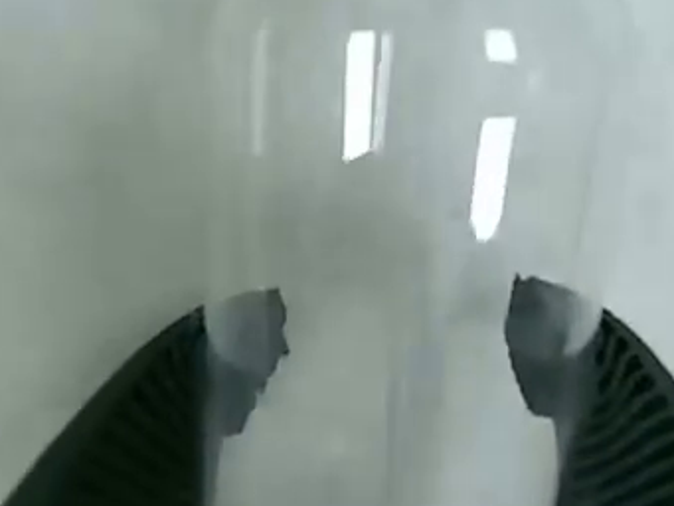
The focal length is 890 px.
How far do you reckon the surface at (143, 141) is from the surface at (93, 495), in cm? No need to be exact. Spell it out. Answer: five centimetres
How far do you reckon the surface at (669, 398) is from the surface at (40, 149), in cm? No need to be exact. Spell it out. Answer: eight centimetres
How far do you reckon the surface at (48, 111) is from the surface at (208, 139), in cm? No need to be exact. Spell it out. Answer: two centimetres
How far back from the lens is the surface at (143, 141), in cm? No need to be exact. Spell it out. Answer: twelve centimetres
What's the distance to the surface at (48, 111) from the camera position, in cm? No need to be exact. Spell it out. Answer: twelve centimetres
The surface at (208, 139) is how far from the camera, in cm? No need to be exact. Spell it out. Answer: twelve centimetres
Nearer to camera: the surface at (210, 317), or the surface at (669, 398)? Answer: the surface at (669, 398)
